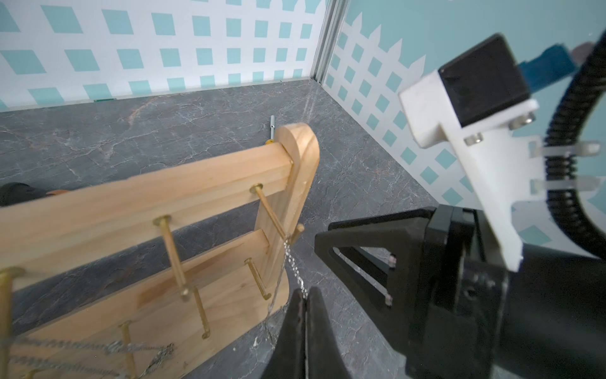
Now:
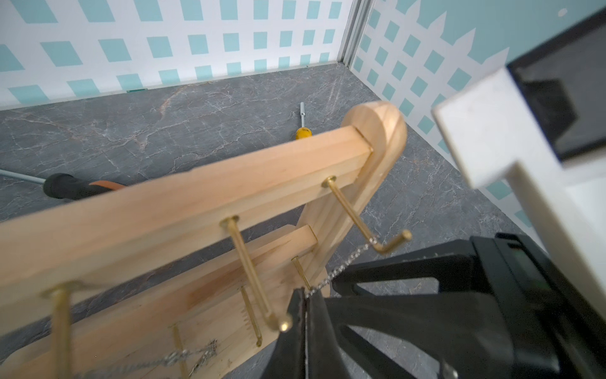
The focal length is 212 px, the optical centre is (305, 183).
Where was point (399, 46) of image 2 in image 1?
[364, 67]
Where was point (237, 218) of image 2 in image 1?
[168, 217]
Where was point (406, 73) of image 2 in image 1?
[371, 90]
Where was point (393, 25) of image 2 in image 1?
[359, 47]
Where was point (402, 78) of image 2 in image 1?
[368, 95]
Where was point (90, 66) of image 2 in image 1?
[54, 75]
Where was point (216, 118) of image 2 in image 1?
[186, 129]
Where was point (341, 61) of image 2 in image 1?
[313, 77]
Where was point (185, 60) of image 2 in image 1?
[156, 72]
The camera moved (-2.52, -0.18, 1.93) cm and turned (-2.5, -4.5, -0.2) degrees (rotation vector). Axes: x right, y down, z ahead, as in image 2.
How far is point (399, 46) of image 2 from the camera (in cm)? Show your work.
Match in image 1: (364, 67)
Lens distortion: small, but non-square pixels can throw off triangulation
Depth by eye ≈ 47.1 cm
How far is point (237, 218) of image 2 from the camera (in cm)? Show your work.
Match in image 1: (168, 217)
Lens distortion: small
With the camera's turn undone = (168, 217) rotated by (2.5, 4.5, 0.2) degrees = (191, 206)
Parallax in x = 191 − 237 = -46 px
Pixels from centre = 191 − 305 = -114 px
Depth = (focal length × move right − pixels from centre × move ahead) ÷ parallax = (212 × (-2.52) − (-114) × 1.93) ÷ (-46) = (-534.24 − (-220.02)) ÷ (-46) = -314.22 ÷ (-46) = 6.8 cm
